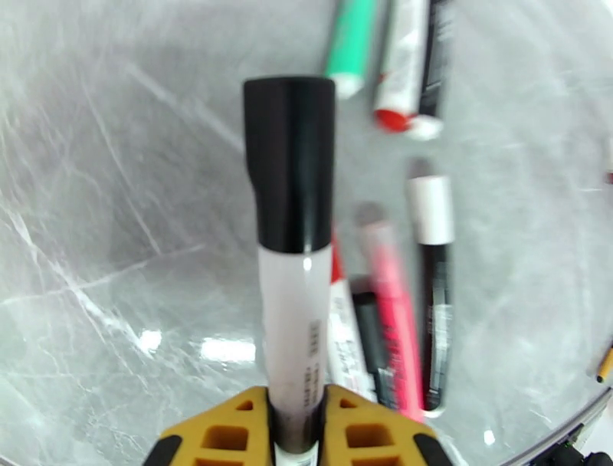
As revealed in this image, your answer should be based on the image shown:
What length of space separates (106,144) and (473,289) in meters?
0.207

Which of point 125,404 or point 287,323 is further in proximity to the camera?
point 125,404

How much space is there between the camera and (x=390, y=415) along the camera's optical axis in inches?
2.73

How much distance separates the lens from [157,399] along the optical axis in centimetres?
14.3

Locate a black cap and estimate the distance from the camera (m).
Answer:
(290, 162), 0.050 m

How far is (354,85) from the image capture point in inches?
4.76

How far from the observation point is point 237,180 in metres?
0.131

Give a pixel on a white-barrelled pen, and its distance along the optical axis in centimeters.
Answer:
(295, 330), 6.2 centimeters

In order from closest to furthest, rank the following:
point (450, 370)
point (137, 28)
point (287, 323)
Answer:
point (287, 323) → point (137, 28) → point (450, 370)

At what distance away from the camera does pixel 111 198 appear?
0.121 metres

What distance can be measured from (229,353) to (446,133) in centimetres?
15.5

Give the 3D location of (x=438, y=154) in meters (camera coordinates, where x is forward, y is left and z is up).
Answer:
(0.148, -0.070, 0.045)

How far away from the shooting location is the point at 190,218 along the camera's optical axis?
13.0 centimetres

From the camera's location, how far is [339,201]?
5.60 inches

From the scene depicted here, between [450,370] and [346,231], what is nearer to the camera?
[346,231]

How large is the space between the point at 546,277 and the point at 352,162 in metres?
0.182

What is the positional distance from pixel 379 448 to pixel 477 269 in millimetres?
143

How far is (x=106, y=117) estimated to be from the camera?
113 mm

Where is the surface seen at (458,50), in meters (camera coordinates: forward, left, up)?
(0.140, -0.090, 0.109)
